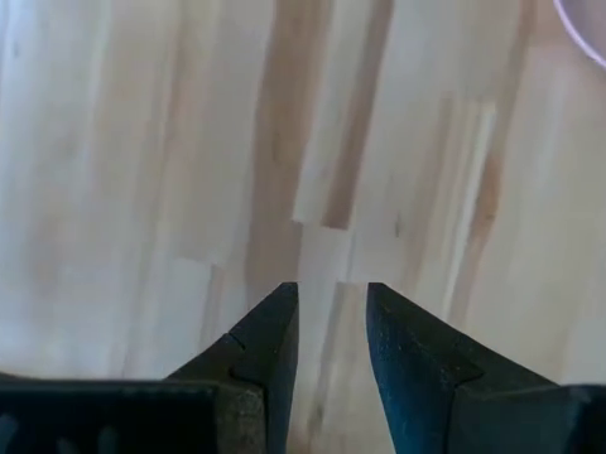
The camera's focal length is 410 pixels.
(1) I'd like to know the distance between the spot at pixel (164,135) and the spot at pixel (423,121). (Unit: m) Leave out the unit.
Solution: 0.203
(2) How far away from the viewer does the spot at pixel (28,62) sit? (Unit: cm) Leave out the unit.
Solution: 33.9
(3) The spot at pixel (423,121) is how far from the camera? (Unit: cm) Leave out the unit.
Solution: 30.6
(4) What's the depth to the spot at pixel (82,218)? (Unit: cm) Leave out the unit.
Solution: 34.2
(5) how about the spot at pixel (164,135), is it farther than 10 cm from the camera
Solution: Yes.
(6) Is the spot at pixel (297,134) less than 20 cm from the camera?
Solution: No.
